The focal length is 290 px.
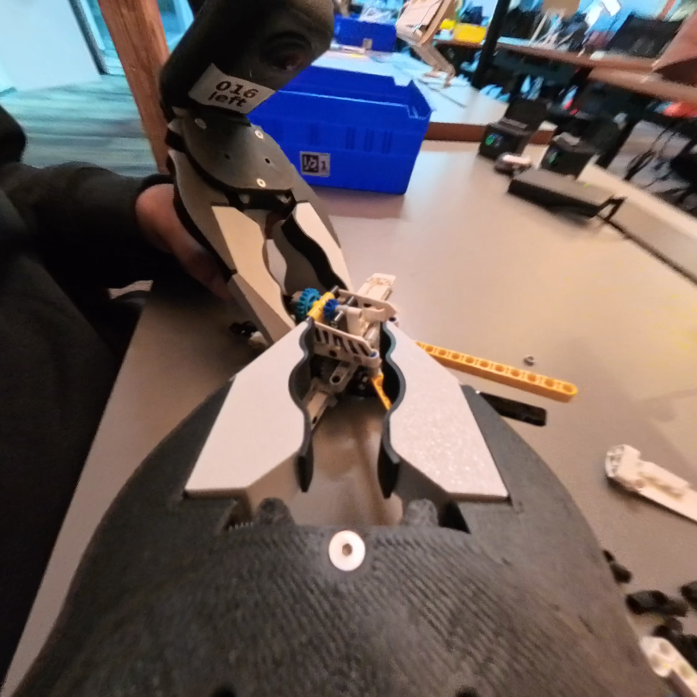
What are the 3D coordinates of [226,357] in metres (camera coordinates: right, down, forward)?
(-0.091, 0.007, 0.218)

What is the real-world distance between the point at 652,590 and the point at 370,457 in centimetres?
14.9

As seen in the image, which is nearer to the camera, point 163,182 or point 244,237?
point 244,237

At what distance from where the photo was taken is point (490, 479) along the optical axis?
0.065 m

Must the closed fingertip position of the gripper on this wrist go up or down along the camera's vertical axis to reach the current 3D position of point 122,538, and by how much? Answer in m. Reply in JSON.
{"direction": "down", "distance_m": 0.050}

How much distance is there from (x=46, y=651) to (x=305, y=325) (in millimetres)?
102

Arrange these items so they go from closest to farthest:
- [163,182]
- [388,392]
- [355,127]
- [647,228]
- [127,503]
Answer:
1. [127,503]
2. [388,392]
3. [163,182]
4. [355,127]
5. [647,228]

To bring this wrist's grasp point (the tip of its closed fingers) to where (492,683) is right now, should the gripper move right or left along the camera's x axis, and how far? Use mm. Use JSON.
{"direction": "right", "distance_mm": 18}

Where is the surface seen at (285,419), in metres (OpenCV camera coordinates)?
(-0.017, 0.019, 0.080)

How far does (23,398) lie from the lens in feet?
0.532

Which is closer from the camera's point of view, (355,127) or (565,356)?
(565,356)

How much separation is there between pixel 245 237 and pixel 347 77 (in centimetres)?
49.1

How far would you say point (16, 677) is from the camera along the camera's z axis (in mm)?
113

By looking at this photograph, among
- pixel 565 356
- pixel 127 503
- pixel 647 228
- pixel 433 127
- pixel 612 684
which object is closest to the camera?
pixel 612 684

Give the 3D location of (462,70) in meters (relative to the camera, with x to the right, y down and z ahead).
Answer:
(1.330, -3.252, 3.418)

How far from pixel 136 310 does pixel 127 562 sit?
0.279m

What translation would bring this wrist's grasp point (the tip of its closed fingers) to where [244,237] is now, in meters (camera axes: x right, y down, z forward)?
(-0.060, -0.050, 0.015)

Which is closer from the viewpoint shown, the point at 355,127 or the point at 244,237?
the point at 244,237

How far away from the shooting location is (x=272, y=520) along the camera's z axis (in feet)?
0.187

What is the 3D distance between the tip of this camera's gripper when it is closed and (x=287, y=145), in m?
0.347

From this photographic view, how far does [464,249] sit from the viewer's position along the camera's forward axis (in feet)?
1.137

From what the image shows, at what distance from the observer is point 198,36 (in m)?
0.139

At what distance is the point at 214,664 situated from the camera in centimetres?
3.9

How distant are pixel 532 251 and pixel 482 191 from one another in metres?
0.173

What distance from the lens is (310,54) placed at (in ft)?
0.475

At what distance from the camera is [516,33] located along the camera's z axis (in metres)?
3.365

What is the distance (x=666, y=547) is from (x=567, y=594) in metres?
0.191
